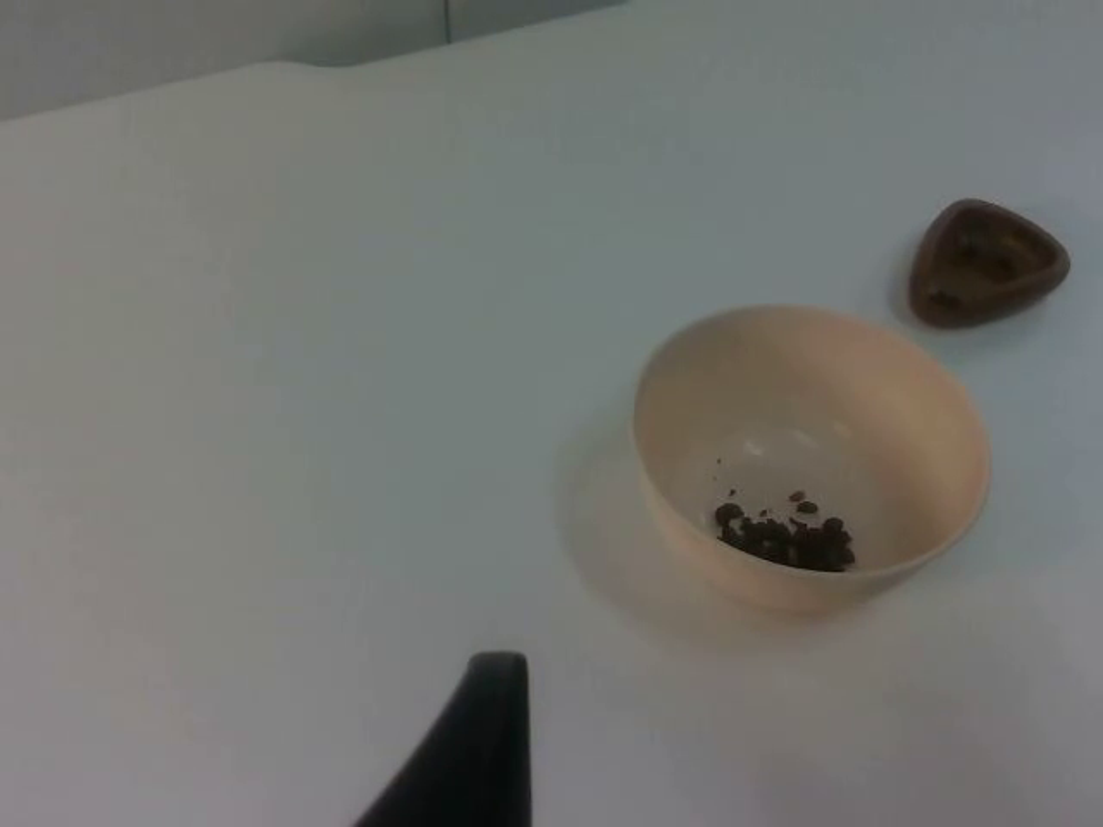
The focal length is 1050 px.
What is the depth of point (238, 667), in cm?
43.2
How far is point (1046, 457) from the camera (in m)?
0.518
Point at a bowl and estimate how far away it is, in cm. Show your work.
Location: (862, 397)
Edges: (659, 525), (945, 372)
Apparent size = sqrt((945 - 659)**2 + (525 - 372)**2) = 324 px
Actual size ~ 14.4 cm
Distance = focal length * actual size / apparent size = 1050 * 14.4 / 324 = 46.7 cm
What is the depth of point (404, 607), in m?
0.453
